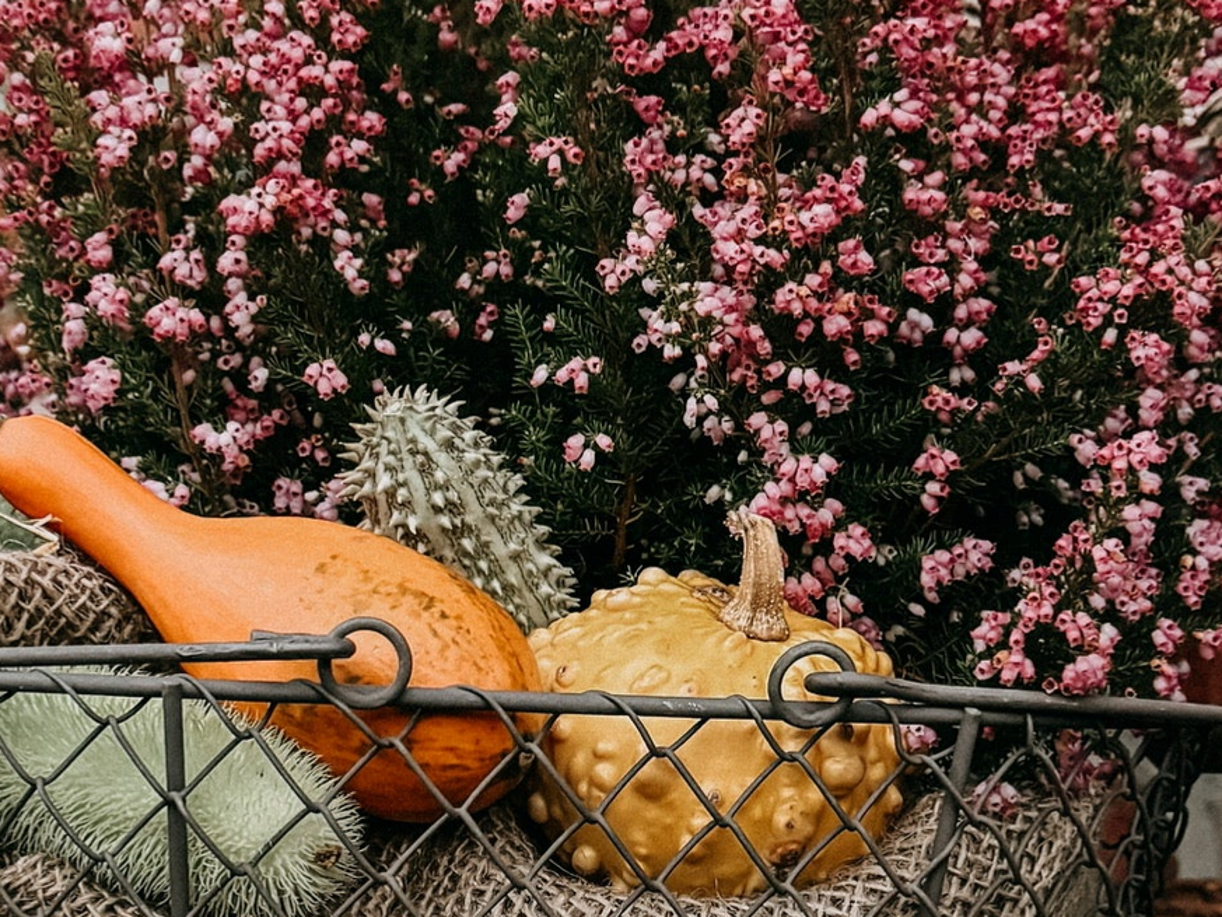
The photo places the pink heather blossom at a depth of 89.4 cm.
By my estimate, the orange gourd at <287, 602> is 82.4 cm from the camera.
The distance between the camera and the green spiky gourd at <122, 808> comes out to 79.8 cm.
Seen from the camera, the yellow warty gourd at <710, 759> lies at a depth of 82.5 cm.
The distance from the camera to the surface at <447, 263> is 94.6 cm.
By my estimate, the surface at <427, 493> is 86.7 cm from the camera.
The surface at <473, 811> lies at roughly 82.1 cm from the camera.
